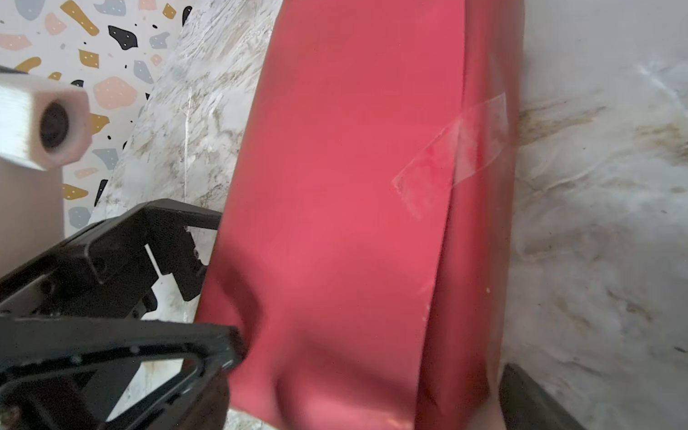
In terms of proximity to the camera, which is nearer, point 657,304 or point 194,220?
point 657,304

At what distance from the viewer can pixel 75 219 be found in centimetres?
60.1

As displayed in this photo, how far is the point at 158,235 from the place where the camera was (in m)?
0.206

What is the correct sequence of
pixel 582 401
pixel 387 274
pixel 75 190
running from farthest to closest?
pixel 75 190 → pixel 582 401 → pixel 387 274

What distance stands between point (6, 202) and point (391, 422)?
0.163 meters

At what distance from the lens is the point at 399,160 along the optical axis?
10.4cm

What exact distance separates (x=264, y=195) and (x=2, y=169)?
0.095m

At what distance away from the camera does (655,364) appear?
0.108 metres

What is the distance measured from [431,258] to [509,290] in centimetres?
7.9

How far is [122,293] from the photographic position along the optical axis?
0.179 m

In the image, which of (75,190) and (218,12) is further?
(75,190)

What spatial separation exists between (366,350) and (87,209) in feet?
2.316

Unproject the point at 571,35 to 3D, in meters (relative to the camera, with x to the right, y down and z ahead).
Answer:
(0.125, -0.092, 0.156)

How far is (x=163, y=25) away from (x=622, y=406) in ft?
2.523

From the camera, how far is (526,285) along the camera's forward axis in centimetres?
14.0

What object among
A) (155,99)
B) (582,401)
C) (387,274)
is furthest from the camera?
(155,99)

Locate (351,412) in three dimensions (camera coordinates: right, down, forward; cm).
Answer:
(0.3, 5.4, 9.2)

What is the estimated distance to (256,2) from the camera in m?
0.404

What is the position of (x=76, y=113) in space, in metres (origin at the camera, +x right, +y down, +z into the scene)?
(-0.118, -0.042, 0.143)

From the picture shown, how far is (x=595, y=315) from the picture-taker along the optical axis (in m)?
0.122

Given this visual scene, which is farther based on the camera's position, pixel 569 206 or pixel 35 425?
pixel 569 206

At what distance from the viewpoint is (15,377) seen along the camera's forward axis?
99mm

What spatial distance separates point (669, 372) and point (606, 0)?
16.9cm
